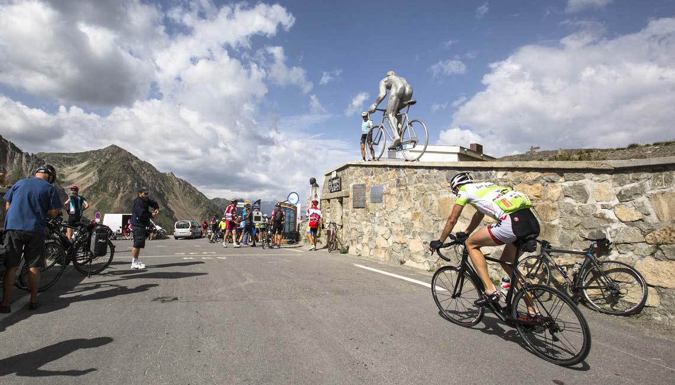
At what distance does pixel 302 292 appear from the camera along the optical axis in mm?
5691

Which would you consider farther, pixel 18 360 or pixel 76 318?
pixel 76 318

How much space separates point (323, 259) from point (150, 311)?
6.37 m

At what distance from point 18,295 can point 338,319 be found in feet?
15.2

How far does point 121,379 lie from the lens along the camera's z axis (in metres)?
2.74

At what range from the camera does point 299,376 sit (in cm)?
288

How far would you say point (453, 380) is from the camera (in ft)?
9.55

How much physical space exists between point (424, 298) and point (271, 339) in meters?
2.76

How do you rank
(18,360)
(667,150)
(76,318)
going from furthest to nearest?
(667,150) > (76,318) > (18,360)

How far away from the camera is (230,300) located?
5.14 meters

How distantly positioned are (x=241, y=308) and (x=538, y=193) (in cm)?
531

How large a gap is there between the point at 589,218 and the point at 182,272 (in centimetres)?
731

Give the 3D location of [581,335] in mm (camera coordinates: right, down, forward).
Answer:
(2100, 1232, 3156)

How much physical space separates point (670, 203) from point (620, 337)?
1.94m

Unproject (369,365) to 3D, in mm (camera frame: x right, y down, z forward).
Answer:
(275, 1478, 3125)

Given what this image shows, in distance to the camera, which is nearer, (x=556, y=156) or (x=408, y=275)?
(x=408, y=275)

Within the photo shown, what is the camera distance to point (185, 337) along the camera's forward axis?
12.0 ft

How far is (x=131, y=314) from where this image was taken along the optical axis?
4.34 metres

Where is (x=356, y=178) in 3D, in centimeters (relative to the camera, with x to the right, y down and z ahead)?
(67, -48, 1276)

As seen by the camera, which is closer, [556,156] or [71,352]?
[71,352]

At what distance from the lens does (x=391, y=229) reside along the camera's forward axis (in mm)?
10305

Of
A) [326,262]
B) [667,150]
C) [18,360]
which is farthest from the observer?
[326,262]

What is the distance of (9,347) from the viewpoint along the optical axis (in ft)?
10.8
